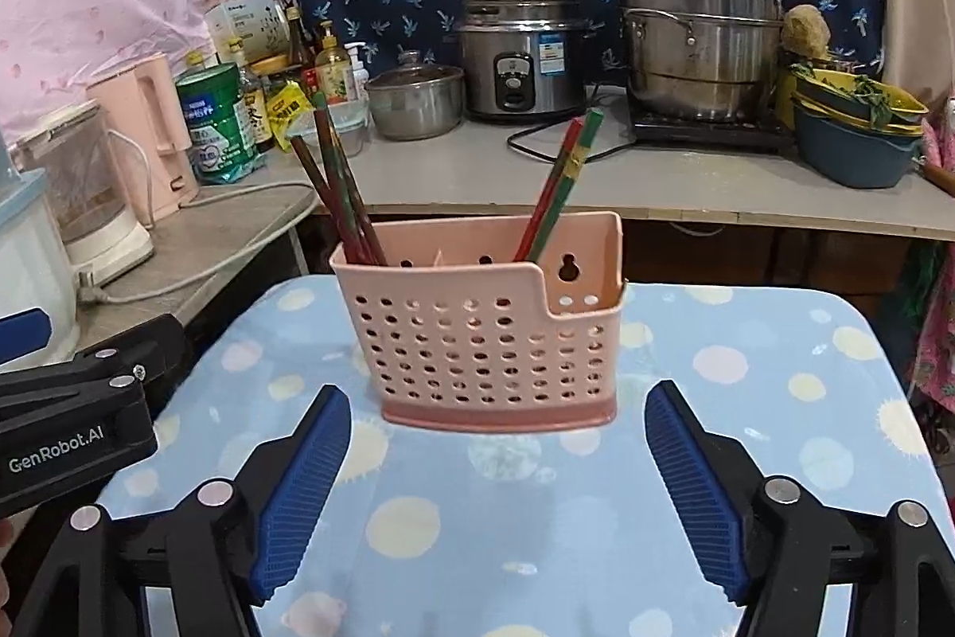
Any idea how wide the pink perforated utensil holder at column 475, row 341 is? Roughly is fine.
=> About 179 mm across.
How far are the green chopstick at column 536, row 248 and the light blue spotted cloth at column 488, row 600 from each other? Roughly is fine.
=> The distance is about 228 mm.
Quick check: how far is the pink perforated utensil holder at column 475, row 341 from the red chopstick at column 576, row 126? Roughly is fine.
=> Around 153 mm.
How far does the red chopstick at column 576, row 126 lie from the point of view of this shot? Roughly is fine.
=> 299 mm.
